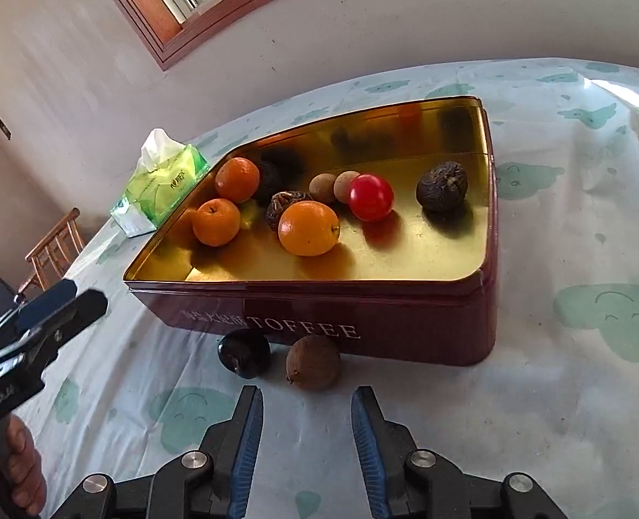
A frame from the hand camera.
what is the distance from camera to the green tissue pack at (162, 185) minus the distance to the dark plum at (245, 352)
Measure in inches. A rough figure will do. Just the number.
9
If you stretched a string from the green tissue pack at (162, 185) straight to the brown kiwi-like fruit at (313, 362), how long would it be (inches)? A rough figure will do. Just the number.
14
Which has the larger depth value, the red tomato at (371, 197) or point (60, 104)?
point (60, 104)
At what distance from the camera does the dark red toffee tin at (416, 321) appear (inches)? A rough figure will do. Just the number.
5
What depth would a depth sensor at the camera report for point (287, 295) (inches)? A rough figure will do. Just the number.
5
